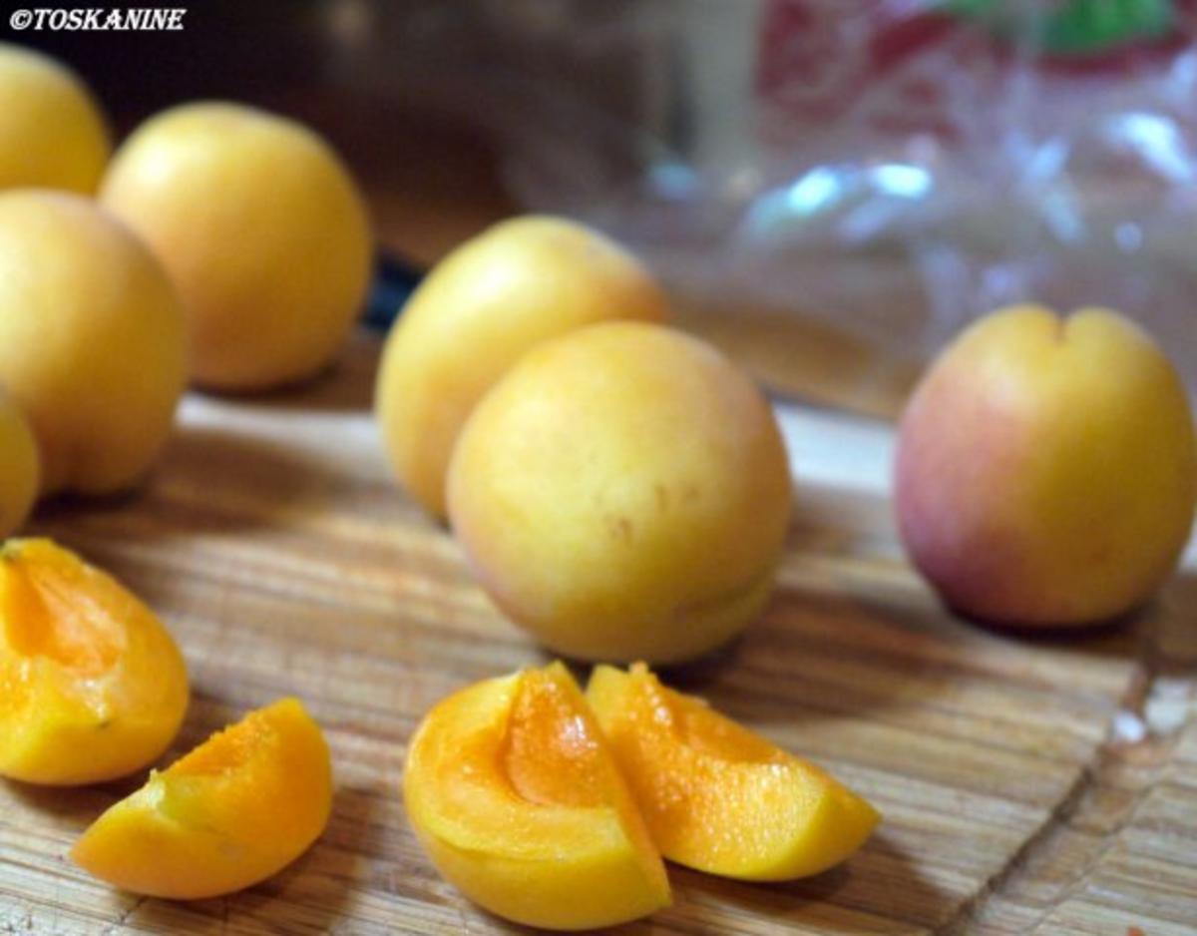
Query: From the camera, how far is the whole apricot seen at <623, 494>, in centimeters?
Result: The whole apricot seen at <623, 494> sits about 32.8 centimeters away.
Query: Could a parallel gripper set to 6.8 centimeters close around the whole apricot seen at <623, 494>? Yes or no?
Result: yes
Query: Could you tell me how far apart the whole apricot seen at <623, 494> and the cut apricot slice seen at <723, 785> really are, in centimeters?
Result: Estimated: 4.4 centimeters.
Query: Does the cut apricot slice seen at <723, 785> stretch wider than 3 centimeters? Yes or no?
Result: no
